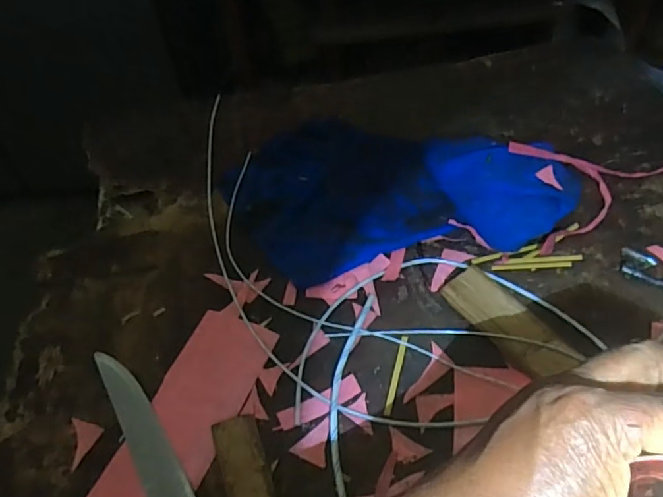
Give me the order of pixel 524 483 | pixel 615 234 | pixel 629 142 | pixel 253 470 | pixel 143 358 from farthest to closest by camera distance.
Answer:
pixel 629 142, pixel 615 234, pixel 143 358, pixel 253 470, pixel 524 483

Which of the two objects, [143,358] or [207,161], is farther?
[207,161]

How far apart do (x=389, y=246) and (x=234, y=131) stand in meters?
0.25

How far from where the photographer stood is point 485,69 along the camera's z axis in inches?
27.18

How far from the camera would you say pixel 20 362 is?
1.493ft

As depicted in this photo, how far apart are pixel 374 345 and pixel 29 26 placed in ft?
4.02

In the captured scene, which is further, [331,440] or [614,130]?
[614,130]

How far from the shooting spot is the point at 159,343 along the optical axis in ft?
1.53

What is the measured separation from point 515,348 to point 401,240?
0.14m

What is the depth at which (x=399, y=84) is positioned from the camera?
26.45 inches

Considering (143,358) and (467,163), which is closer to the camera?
(143,358)

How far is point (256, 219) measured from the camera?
53.9 cm

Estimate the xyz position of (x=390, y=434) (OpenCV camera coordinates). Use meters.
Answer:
(0.045, 0.143, 0.405)

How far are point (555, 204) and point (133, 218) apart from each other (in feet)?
1.42

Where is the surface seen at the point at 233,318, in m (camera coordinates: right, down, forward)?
(-0.088, 0.063, 0.475)

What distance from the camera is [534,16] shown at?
126.0cm

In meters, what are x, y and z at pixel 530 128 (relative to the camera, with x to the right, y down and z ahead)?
(0.233, -0.140, 0.618)

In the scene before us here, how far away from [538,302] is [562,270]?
4.8 centimetres

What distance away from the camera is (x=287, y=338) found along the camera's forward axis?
460mm

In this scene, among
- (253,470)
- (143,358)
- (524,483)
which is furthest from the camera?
(143,358)

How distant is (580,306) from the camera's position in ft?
1.52

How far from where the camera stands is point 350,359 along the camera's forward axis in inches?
17.32

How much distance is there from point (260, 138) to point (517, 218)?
0.31 m
